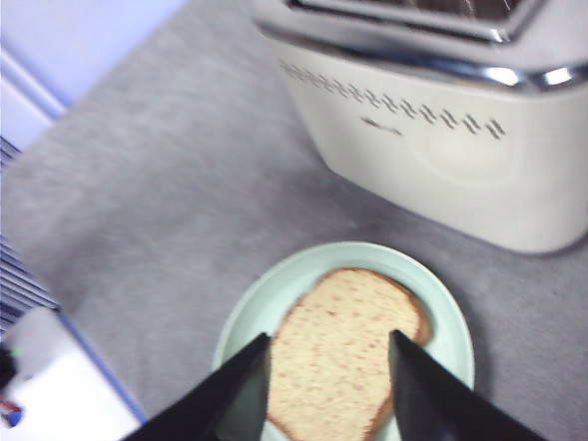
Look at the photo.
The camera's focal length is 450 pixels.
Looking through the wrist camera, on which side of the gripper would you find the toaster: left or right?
Right

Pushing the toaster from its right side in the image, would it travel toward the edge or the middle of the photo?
The middle

